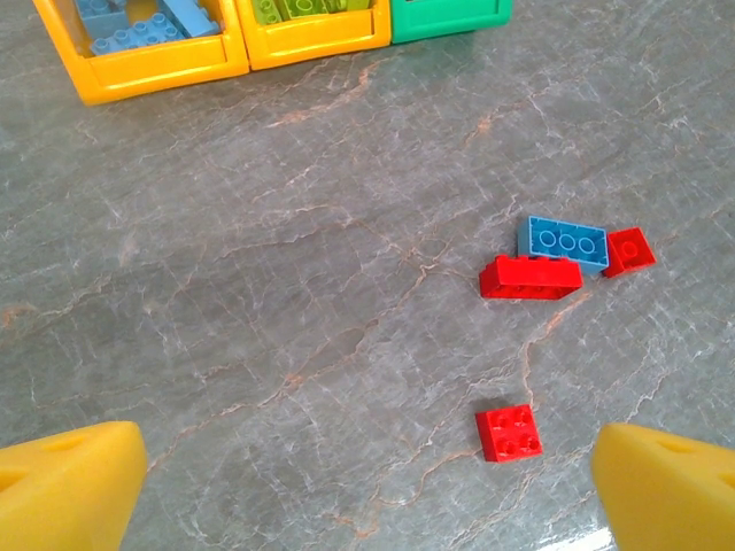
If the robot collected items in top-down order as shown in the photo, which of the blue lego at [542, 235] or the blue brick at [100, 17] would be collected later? the blue lego
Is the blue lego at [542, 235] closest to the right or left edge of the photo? right
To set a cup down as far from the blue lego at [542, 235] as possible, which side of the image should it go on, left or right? left
